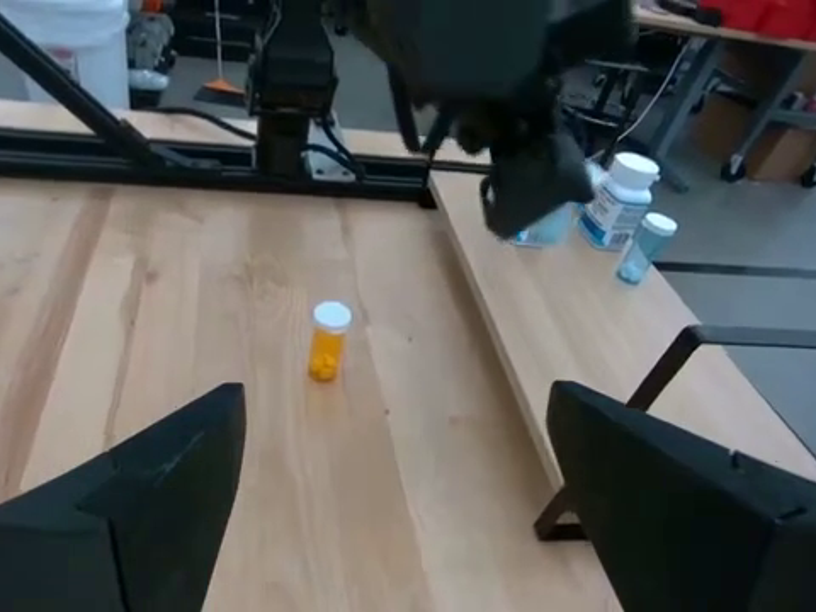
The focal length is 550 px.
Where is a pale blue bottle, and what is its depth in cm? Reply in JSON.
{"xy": [655, 230], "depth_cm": 46.3}
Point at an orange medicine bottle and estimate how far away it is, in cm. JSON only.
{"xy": [330, 311], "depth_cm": 38.5}
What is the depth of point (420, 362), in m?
0.448
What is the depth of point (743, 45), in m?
2.901
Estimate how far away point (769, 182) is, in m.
3.154
